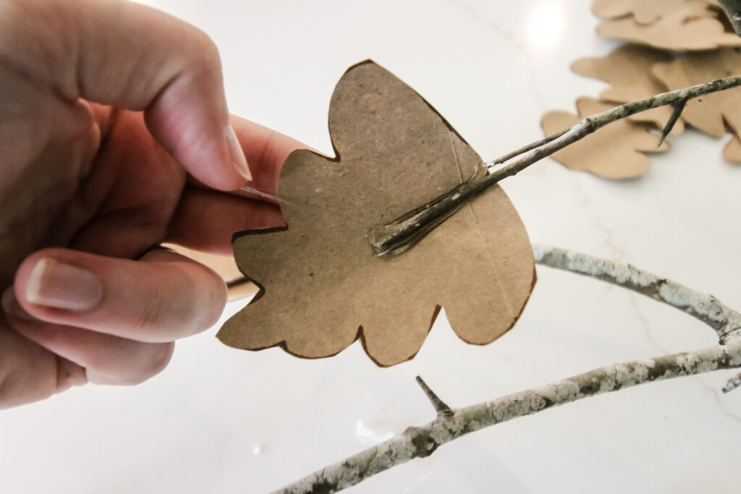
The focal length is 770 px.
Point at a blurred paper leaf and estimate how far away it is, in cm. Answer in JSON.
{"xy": [605, 144], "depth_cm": 24.0}
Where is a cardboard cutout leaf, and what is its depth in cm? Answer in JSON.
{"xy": [342, 257], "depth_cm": 12.6}
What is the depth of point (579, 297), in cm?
21.9
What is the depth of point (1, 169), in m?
0.139
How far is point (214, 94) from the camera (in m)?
0.140
